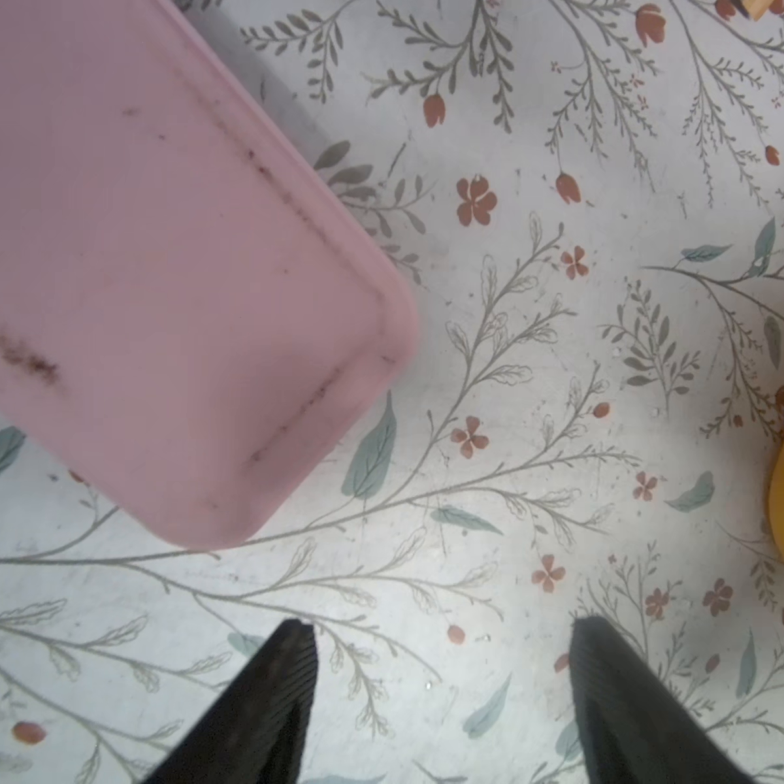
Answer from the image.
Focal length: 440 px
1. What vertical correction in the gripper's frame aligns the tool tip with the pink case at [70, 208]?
up by 7.8 cm
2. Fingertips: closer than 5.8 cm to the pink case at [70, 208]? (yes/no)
no
